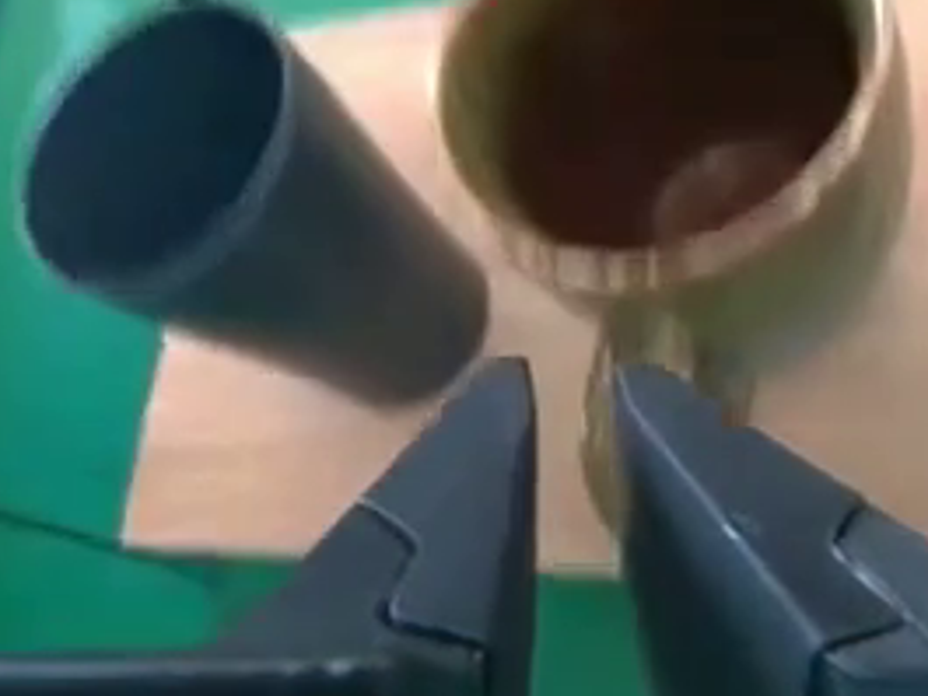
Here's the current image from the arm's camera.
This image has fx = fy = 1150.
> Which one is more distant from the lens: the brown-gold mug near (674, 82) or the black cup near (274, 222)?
The brown-gold mug lies farther out.
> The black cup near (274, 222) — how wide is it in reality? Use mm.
Approximately 68 mm.
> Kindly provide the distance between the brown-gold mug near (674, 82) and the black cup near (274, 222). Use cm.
That's roughly 11.6 cm.
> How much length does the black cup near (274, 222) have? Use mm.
Estimated 129 mm.
